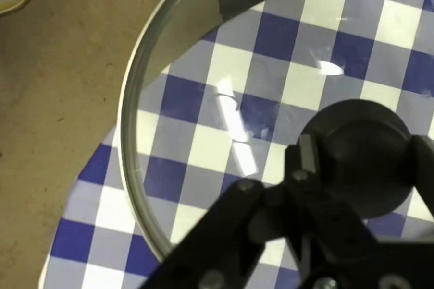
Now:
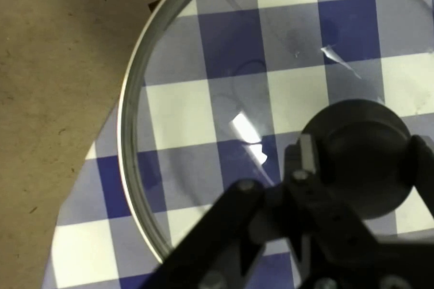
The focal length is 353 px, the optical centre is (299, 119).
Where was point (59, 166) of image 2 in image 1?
[96, 92]
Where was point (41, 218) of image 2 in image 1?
[63, 129]
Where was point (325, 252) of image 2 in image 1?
on the gripper
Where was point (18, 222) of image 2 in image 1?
[44, 125]
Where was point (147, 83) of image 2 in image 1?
[217, 40]
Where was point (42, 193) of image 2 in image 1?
[72, 109]
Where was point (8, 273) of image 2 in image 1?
[18, 164]
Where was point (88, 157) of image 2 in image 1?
[163, 72]
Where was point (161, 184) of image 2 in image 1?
[200, 105]
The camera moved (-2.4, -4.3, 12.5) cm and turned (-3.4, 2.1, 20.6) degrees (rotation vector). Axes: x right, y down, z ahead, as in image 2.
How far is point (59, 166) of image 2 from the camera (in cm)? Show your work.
In image 1: (96, 92)
Lens distortion: small
With the camera's turn undone = (96, 92) rotated by (3.4, -2.1, -20.6) degrees = (78, 148)
Disparity in x = 78 - 59 = 19 px
Pixels from centre = 78 - 299 = -221 px
Depth = (focal length * move right - pixels from centre * move ahead) / disparity = (353 * (-2.4) - (-221) * 12.5) / 19 = (-847.2 - (-2762.5)) / 19 = 1915.3 / 19 = 100.8 cm
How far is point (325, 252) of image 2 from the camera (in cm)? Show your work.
In image 1: it moves with the camera, so can't triangulate
Depth ~ 8.8 cm
